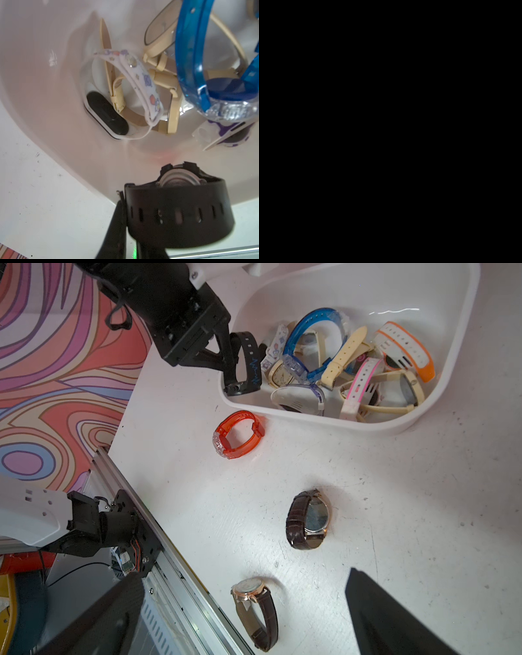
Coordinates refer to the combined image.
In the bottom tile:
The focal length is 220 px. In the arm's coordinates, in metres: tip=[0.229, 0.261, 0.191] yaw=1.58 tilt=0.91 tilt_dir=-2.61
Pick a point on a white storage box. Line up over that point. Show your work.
White storage box: at (462, 331)
Going straight down, the gripper lands at: (340, 551)
Error right in the picture ≈ 0.119 m
Error up in the picture ≈ 0.155 m
Picture right, in the arm's axes = (cos(yaw), sin(yaw)) = (cos(1.58), sin(1.58)) = (-0.009, 1.000)
Picture up, in the arm's axes = (-sin(yaw), cos(yaw)) = (-1.000, -0.009)
Move = error right × picture right + error up × picture up = 0.119 × (-0.009, 1.000) + 0.155 × (-1.000, -0.009) = (-0.156, 0.118) m
Goal = tip + move = (0.229, 0.261) + (-0.156, 0.118) = (0.073, 0.379) m
Distance to move = √((-0.156)² + 0.118²) = 0.196 m
Lined up to begin with (within 0.02 m)? 0.196 ≥ 0.02, so no
